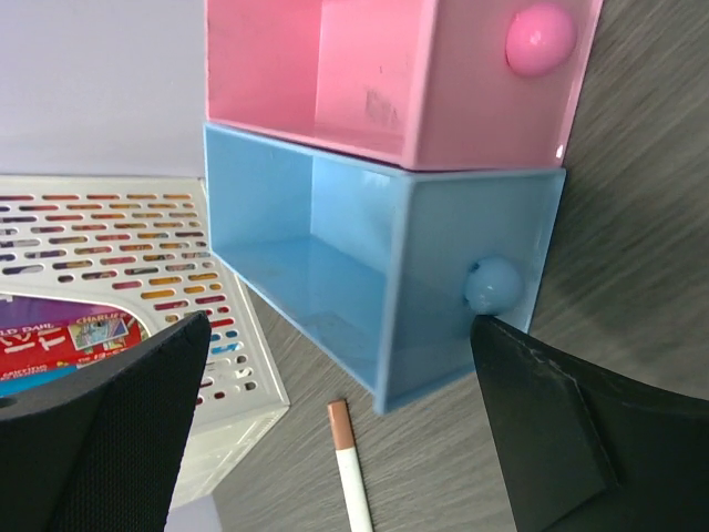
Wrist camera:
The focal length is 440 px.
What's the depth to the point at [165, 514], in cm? 11.2 centimeters
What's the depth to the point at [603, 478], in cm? 7.7 centimeters
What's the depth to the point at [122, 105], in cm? 35.6 centimeters
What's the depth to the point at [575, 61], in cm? 13.8 centimeters
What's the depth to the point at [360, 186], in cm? 23.4 centimeters
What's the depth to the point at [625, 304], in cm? 14.3 centimeters
